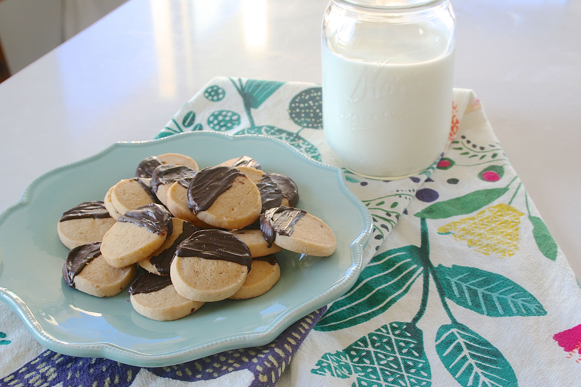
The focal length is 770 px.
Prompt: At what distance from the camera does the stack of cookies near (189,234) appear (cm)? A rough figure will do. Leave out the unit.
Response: 46

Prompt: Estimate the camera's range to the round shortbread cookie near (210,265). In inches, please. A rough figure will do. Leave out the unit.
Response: 17

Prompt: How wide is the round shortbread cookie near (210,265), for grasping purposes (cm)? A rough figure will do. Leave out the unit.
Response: 5

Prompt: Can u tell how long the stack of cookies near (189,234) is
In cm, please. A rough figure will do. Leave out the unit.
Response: 15

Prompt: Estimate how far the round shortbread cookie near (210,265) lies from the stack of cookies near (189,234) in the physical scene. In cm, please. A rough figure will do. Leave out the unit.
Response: 3

